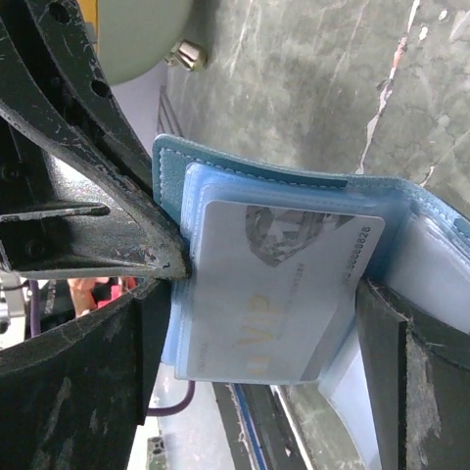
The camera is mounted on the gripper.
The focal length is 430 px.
To line the gripper up with the pale printed credit card at pixel (284, 257), it needs to move 0.7 centimetres to the right.
The gap from the gripper tips to the card holder at pixel (440, 261) is around 6.0 centimetres.
